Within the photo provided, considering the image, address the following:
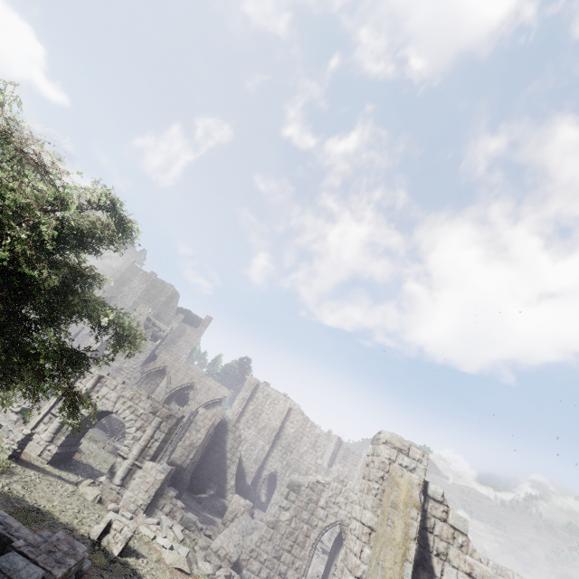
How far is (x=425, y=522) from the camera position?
820cm

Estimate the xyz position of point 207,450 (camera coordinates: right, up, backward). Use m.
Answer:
(-7.01, -13.75, -24.78)

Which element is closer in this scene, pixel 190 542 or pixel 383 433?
pixel 383 433

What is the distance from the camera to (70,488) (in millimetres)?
14000

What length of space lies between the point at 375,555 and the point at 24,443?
15980mm

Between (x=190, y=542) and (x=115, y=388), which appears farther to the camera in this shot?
(x=115, y=388)

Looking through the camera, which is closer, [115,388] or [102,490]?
[102,490]

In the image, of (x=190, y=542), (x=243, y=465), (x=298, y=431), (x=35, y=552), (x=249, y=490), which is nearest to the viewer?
(x=35, y=552)

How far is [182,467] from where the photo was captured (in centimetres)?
1950

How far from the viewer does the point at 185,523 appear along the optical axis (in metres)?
14.7

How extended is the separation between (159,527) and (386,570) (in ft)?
40.6

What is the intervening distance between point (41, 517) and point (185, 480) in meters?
10.4

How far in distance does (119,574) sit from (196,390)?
89.1ft

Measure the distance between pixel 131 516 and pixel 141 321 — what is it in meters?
36.4

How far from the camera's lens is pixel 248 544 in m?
14.9

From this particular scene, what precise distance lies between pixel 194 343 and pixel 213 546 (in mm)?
45808

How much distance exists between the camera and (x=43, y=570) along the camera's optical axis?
6012mm

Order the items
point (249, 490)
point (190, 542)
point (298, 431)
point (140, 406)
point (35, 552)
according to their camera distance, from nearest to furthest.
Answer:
1. point (35, 552)
2. point (190, 542)
3. point (140, 406)
4. point (249, 490)
5. point (298, 431)

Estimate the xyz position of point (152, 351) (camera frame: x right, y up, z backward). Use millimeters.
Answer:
(-21793, -9854, -46031)

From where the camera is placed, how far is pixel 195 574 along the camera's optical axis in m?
12.6

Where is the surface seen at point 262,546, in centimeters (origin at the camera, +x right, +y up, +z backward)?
(-134, -1293, -1455)

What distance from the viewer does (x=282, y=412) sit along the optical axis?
117 feet

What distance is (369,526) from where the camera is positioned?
7.80 meters
